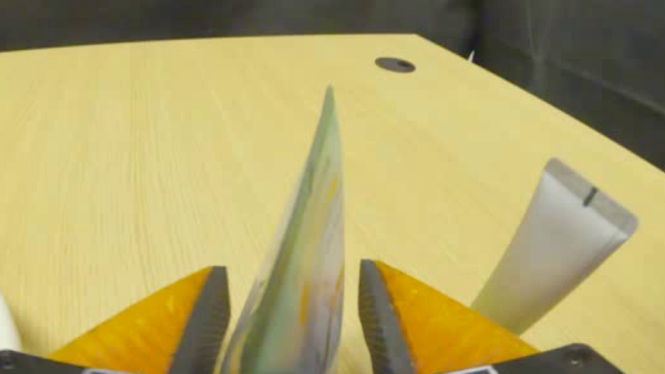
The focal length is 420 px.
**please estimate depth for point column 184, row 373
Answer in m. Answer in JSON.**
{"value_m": 0.088}

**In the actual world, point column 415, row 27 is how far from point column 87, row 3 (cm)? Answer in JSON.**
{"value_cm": 78.2}

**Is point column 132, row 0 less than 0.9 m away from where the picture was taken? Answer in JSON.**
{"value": true}

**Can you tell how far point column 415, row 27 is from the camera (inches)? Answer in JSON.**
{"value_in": 37.7}

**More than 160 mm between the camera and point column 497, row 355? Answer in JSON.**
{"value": false}

